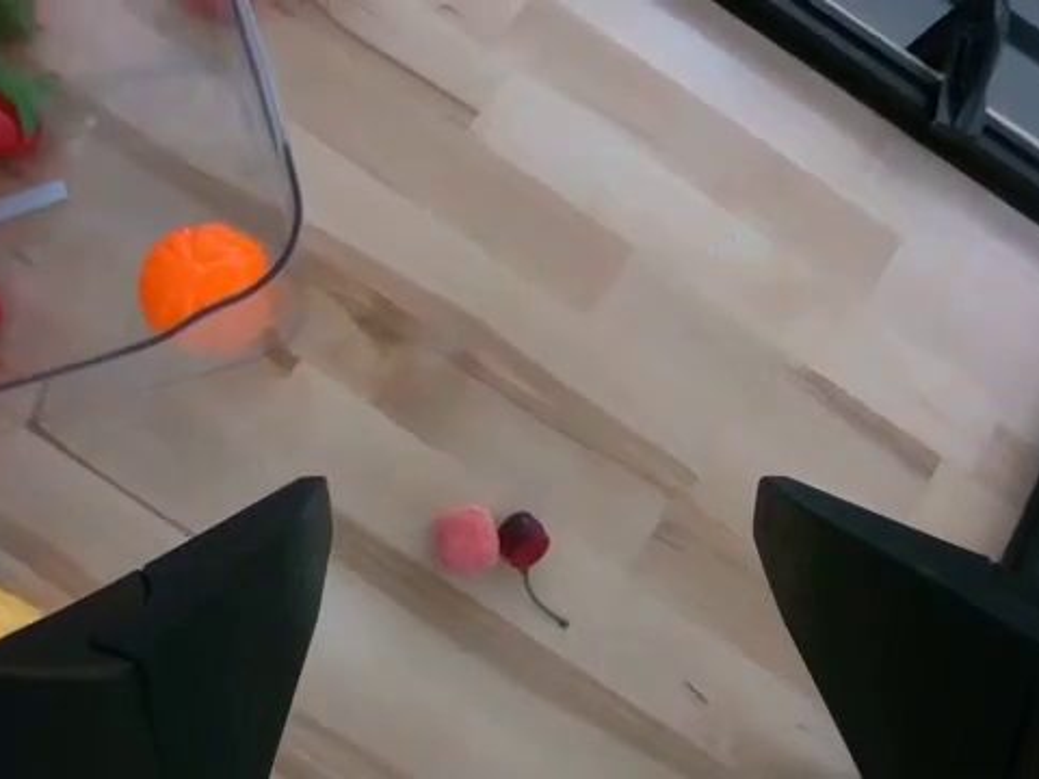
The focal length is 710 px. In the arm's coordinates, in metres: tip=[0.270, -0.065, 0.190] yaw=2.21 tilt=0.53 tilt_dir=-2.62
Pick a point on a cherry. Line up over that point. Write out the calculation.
Cherry: pixel (524, 542)
Going straight down, the gripper lands at: (488, 509)
Error right in the image ≈ 0.014 m
Error up in the image ≈ -0.013 m
Image right, in the arm's axes = (cos(yaw), sin(yaw)) = (cos(2.21), sin(2.21)) = (-0.597, 0.803)
Image up, in the arm's axes = (-sin(yaw), cos(yaw)) = (-0.803, -0.597)
Move = error right × image right + error up × image up = 0.014 × (-0.597, 0.803) + (-0.013) × (-0.803, -0.597) = (0.002, 0.019) m
Goal = tip + move = (0.270, -0.065) + (0.002, 0.019) = (0.272, -0.046) m
Distance to move = √(0.002² + 0.019²) = 0.019 m
Lined up to begin with (within 0.02 m)? 0.019 < 0.02, so yes
